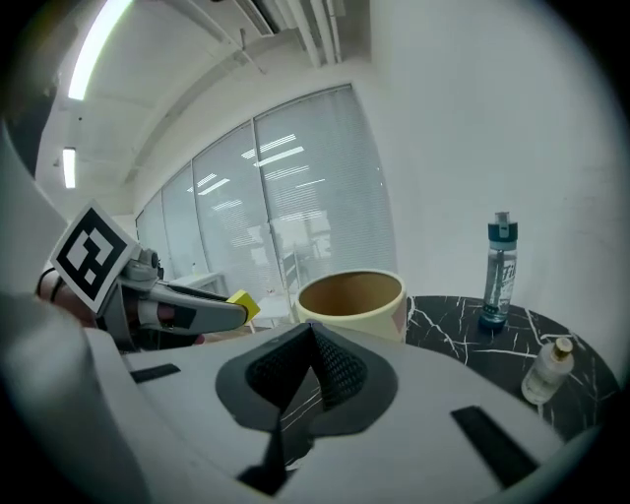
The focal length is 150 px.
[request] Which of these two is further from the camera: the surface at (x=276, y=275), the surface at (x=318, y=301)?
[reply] That's the surface at (x=276, y=275).
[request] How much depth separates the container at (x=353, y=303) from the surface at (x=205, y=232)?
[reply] The surface at (x=205, y=232) is farther by 1.36 m.
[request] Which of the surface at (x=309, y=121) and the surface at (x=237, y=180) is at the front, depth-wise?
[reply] The surface at (x=309, y=121) is closer.
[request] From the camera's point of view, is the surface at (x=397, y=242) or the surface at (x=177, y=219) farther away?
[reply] Probably the surface at (x=177, y=219).
